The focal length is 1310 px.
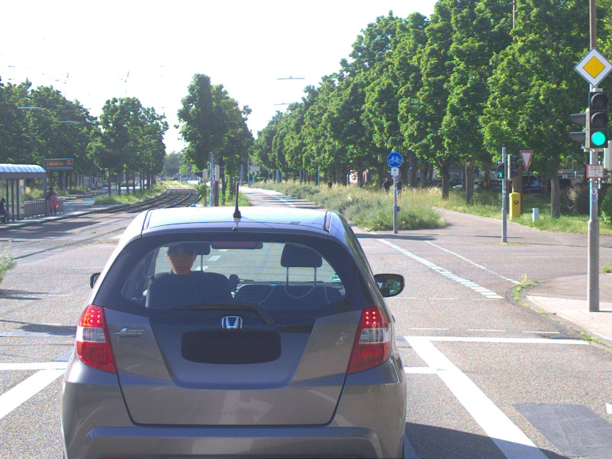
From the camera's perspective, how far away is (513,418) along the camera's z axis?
31.6 ft

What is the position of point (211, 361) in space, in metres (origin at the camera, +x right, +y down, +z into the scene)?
(-0.43, 0.59, 5.96)

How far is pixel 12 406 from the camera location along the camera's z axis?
32.5 ft

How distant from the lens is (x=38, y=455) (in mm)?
8024

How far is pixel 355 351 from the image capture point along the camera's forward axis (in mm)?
5976

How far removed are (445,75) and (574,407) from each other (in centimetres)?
6705

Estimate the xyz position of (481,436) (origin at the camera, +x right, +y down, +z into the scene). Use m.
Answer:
(1.19, 1.39, 8.88)

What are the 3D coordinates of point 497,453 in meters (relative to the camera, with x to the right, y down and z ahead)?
(1.20, 1.40, 8.24)

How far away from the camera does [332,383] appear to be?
19.5 ft

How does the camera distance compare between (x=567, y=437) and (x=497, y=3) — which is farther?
(x=497, y=3)

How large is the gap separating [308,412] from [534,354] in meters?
8.36

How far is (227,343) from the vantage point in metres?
5.90

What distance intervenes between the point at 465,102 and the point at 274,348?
61.3 meters

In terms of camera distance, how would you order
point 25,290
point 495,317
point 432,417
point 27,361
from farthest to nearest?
1. point 25,290
2. point 495,317
3. point 27,361
4. point 432,417

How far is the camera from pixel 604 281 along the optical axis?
2536 cm

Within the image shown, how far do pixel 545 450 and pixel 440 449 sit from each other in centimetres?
70

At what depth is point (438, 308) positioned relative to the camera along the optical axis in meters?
19.8

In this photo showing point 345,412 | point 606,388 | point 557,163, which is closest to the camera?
point 345,412

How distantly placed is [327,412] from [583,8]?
49.8 meters

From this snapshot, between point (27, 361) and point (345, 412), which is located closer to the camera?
point (345, 412)

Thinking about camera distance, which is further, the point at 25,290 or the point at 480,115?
the point at 480,115

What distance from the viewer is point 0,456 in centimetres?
800

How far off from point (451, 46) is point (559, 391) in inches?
2653
